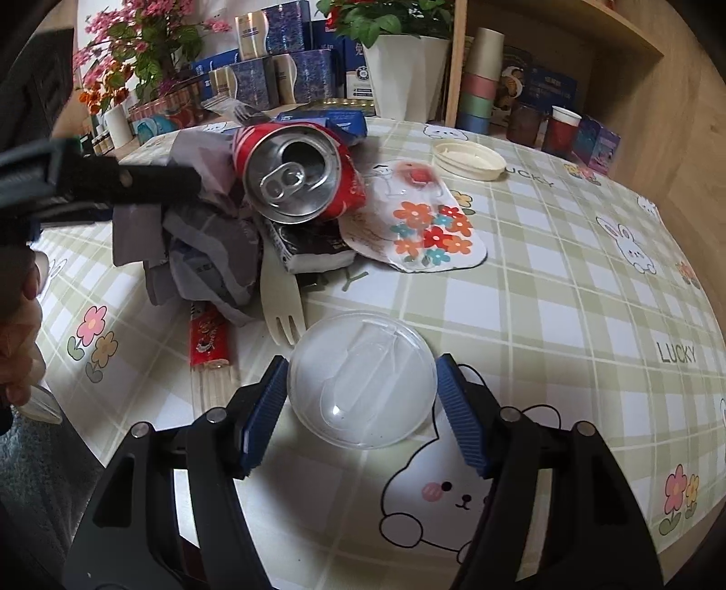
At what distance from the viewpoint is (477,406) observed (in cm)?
7.6

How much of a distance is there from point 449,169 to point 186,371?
0.302 m

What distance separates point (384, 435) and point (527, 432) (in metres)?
0.065

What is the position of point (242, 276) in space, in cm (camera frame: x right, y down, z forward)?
(-6.3, -0.8, 13.6)

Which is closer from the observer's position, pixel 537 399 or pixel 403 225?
pixel 537 399

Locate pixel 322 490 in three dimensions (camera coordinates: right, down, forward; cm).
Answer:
(-1.8, 8.5, 9.6)

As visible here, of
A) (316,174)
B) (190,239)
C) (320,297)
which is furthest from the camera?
(320,297)

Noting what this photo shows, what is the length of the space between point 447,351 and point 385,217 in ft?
0.376

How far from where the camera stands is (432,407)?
4.58 inches

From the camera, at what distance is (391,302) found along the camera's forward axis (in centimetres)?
16.2

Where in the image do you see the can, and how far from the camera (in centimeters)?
(295,173), 13.3 centimeters

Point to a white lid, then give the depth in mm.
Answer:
(468, 157), 308 mm

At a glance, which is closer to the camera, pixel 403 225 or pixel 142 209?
pixel 142 209

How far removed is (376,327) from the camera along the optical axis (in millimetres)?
142

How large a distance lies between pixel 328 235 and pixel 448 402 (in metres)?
0.113

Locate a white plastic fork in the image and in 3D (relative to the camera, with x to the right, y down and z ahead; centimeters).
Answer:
(282, 300), at (-4.5, 0.5, 15.0)

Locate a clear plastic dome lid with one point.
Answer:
(363, 386)

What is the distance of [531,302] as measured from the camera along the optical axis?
16.1 cm

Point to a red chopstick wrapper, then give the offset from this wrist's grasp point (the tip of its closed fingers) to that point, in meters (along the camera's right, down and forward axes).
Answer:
(209, 336), offset (-0.085, -0.012, 0.005)

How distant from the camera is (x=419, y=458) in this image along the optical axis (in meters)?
0.105

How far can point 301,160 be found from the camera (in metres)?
0.132

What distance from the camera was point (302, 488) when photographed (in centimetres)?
9.6
